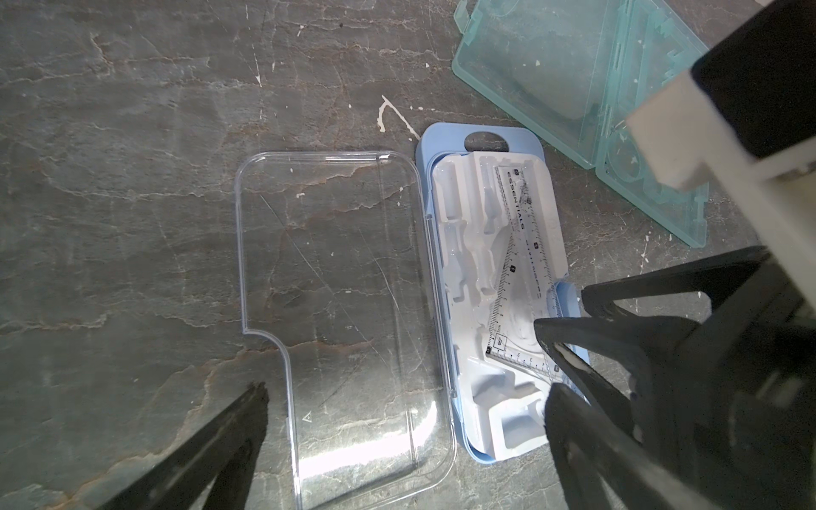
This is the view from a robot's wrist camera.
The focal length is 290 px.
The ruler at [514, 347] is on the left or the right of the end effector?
Right
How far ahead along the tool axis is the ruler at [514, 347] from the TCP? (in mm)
72 mm
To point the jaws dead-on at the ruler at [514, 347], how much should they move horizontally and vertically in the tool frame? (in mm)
Right by 68 mm, then down by 49 mm
